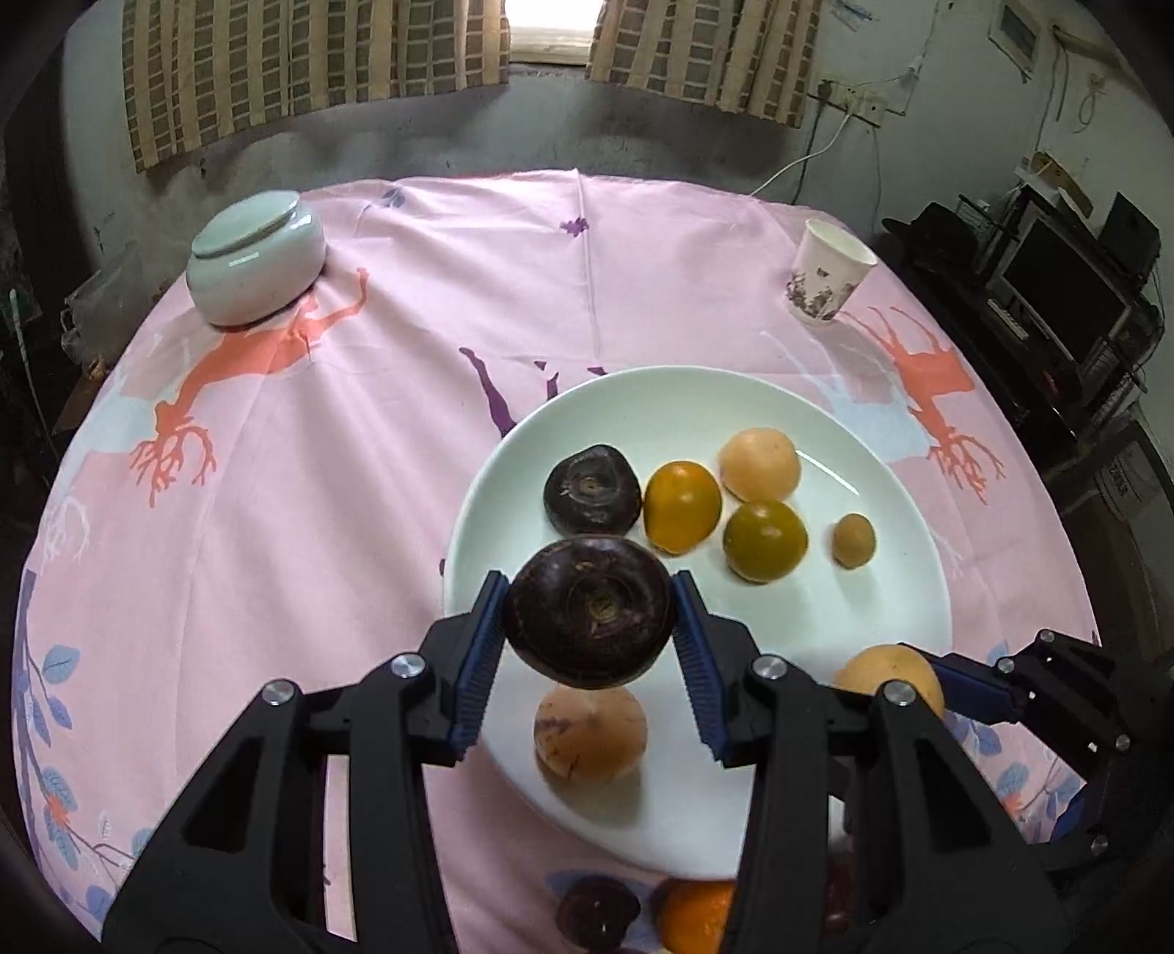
Would rotating the camera to the right push the paper cup further from the centre of view?
No

Which of the dark fruit at (588,614) or the paper cup would a right-to-left scan of the image pass over second?
The dark fruit

